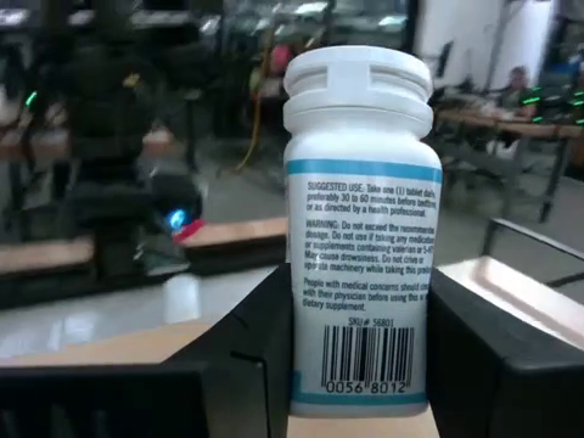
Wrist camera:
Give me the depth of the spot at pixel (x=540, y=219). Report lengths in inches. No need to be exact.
Relative to the camera, the spot at pixel (x=540, y=219) sits at a depth of 128 inches.
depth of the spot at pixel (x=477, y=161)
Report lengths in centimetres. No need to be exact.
The spot at pixel (x=477, y=161) appears at a camera distance of 331 centimetres.
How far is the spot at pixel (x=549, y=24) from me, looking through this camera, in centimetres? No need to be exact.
The depth of the spot at pixel (x=549, y=24) is 367 centimetres.
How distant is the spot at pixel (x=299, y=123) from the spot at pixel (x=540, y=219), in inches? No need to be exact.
The straight-line distance between the spot at pixel (x=540, y=219) and the spot at pixel (x=299, y=123) is 151 inches.
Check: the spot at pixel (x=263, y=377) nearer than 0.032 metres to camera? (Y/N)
N.
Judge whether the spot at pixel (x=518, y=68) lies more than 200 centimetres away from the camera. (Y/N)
Y.
